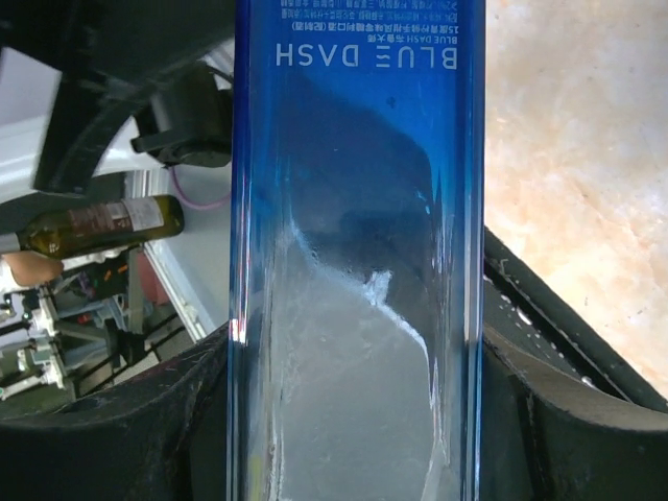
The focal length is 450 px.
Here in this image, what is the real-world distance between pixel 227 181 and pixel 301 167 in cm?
54.4

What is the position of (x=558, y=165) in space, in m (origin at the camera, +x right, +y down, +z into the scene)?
(0.142, -0.054, 0.274)

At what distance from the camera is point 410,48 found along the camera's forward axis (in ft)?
0.34

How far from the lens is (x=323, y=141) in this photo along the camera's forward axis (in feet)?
0.34

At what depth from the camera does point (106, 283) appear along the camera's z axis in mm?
3274

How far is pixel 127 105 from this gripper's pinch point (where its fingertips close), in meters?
0.13

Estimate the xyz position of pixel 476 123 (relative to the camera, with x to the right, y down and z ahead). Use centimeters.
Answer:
(3.3, -2.9, 10.2)

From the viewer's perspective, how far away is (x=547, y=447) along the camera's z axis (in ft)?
0.23

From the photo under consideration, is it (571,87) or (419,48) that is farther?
(571,87)

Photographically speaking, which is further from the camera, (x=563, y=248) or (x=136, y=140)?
(x=136, y=140)

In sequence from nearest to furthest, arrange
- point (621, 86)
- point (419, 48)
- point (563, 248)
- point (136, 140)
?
point (419, 48), point (621, 86), point (563, 248), point (136, 140)

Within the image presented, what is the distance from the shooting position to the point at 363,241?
0.340 ft

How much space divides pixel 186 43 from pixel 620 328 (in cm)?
28.2

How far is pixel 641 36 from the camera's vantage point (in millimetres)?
224

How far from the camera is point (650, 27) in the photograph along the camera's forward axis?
0.22 m

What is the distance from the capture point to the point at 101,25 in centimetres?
18.3

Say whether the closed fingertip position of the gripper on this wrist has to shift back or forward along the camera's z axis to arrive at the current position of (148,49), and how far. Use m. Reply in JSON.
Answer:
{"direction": "forward", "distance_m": 0.033}

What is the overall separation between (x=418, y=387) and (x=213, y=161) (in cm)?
38.3

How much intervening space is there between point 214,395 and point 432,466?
5.2 cm

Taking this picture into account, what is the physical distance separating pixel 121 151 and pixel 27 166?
7.3 cm

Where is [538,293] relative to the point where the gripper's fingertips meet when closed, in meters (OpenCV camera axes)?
(0.135, 0.009, 0.158)

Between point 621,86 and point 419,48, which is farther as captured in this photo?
point 621,86

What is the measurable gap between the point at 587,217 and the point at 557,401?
0.23 m

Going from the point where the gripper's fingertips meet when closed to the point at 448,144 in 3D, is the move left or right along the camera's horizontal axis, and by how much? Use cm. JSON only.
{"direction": "right", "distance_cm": 1.8}

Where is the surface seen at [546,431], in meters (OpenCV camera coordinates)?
(0.035, 0.030, 0.070)

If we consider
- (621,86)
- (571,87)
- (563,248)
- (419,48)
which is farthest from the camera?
(563,248)

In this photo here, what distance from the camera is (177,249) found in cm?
84.7
